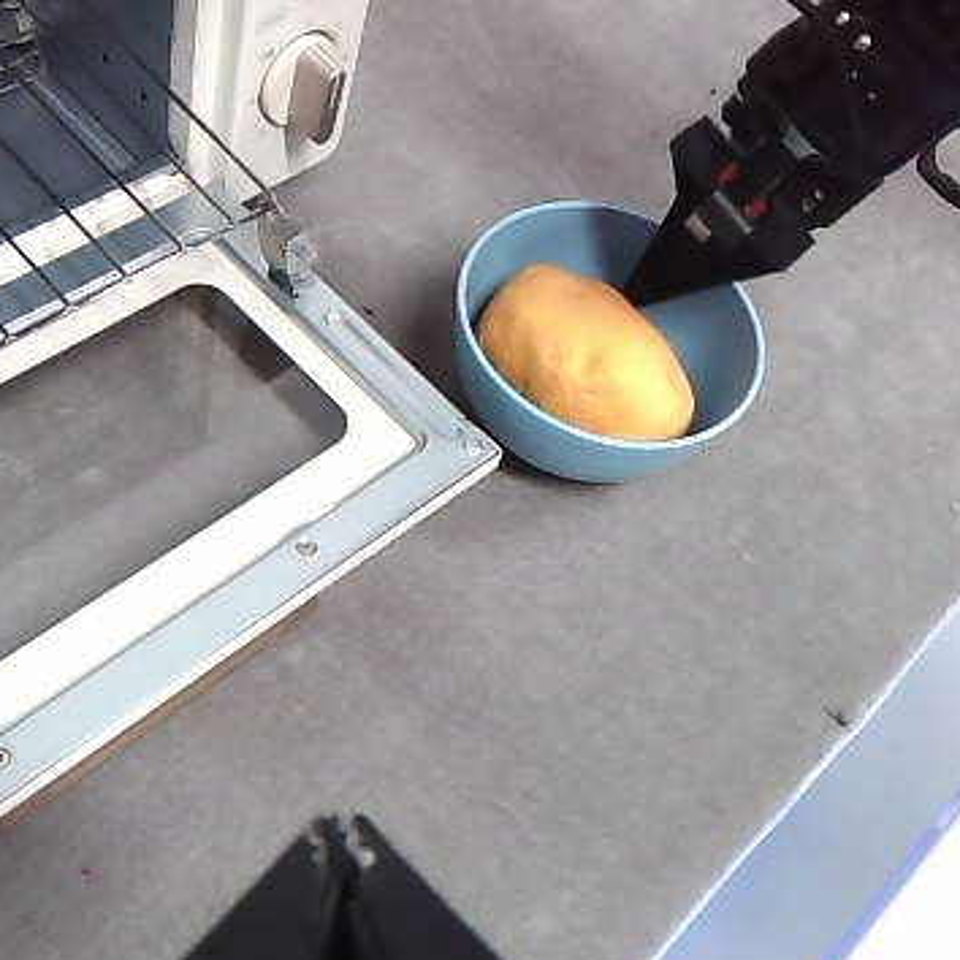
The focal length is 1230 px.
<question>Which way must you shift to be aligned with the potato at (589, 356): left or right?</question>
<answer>For the potato at (589, 356), it's right.</answer>
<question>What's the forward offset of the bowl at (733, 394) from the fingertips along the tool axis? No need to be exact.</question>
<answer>Around 36 cm forward.</answer>
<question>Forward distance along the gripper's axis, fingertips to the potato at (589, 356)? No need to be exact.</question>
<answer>About 35 cm, forward only.</answer>
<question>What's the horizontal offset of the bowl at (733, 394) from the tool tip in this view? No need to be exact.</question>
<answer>15 cm right.</answer>
